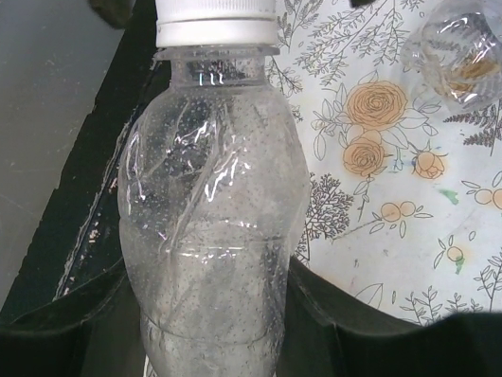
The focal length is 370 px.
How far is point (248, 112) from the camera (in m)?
0.089
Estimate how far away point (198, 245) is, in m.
0.087
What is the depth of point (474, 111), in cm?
23.5
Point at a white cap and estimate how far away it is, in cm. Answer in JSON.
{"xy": [207, 8], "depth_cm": 8.1}
